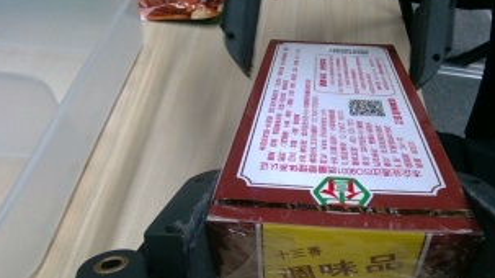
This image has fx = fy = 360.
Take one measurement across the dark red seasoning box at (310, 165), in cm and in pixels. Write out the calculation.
True span: about 5.5 cm
Opposite edges: (227, 161), (452, 172)
Apparent span = sqrt((452 - 227)^2 + (172 - 161)^2) = 225 px
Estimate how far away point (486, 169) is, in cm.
33.7
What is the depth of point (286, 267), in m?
0.079
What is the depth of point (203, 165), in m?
0.219
